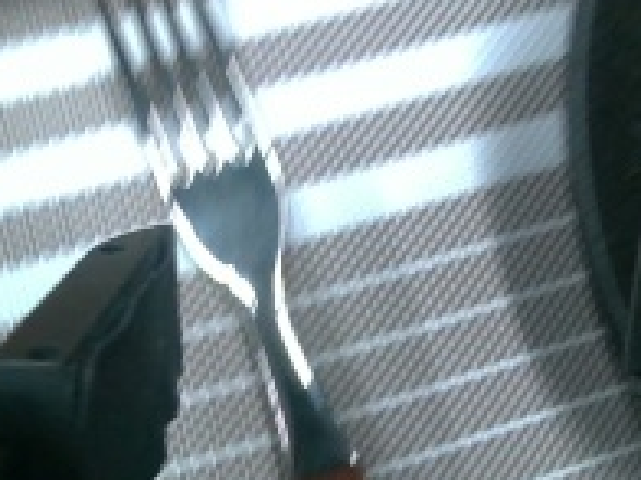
In this picture, how far from the camera is the fork @ <263, 311>?
Options: 25.9cm | 8.5cm | 14.9cm
14.9cm
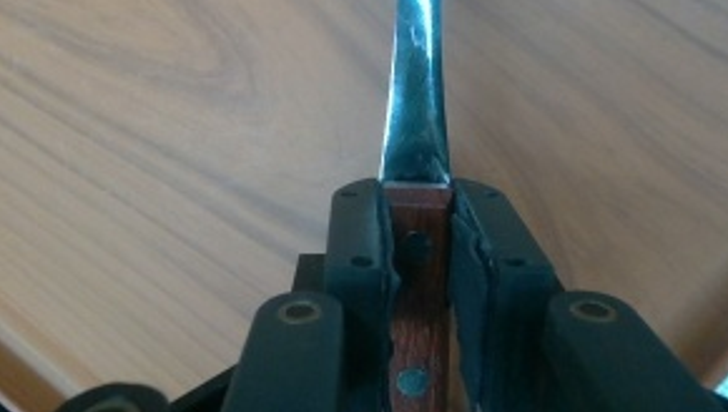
In this picture, how far from the camera is the wooden handle @ <415, 305>?
Options: 4.8cm | 9.5cm
9.5cm
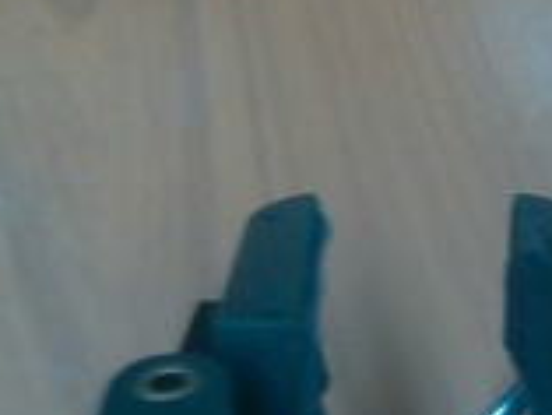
In this picture, how far from the camera is the point at <216, 283>?
Options: 9.5cm | 6.2cm | 14.5cm
14.5cm
